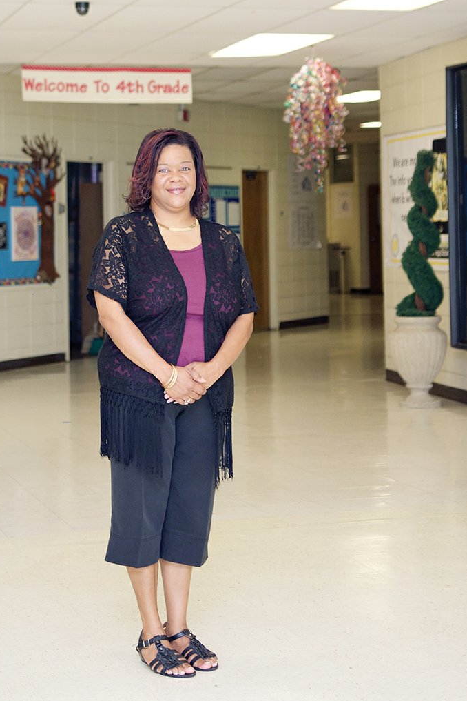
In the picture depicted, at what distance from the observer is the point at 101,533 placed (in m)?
4.71

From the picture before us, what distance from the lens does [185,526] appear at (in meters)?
3.23

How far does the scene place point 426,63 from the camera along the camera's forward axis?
351 inches

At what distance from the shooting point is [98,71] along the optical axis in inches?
343

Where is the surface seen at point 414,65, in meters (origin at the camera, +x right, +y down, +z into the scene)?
(1.52, -2.39, 9.11)

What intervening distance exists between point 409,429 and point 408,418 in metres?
0.45

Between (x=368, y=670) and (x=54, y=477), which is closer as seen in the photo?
(x=368, y=670)

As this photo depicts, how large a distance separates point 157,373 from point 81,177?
9.70 meters

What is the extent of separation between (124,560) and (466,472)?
3.13 meters

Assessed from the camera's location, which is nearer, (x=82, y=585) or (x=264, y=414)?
(x=82, y=585)

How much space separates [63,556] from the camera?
4365 mm

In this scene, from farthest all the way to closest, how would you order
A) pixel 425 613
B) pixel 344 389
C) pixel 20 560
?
pixel 344 389
pixel 20 560
pixel 425 613

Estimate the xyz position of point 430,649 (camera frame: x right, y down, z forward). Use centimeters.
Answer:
(60, 91, 331)

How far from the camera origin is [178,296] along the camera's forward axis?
309 centimetres

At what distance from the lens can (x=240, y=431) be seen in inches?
287

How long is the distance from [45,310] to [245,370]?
88.5 inches

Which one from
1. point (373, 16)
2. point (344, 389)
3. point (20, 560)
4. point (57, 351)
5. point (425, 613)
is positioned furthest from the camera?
point (57, 351)

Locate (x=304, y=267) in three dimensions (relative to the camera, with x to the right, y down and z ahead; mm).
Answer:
(1008, -1190, 15469)

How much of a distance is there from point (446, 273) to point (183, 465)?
589cm

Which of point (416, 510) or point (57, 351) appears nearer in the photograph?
point (416, 510)

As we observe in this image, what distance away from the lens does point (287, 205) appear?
15053mm

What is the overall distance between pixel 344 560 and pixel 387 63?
633 centimetres

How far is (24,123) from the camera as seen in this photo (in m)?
10.9
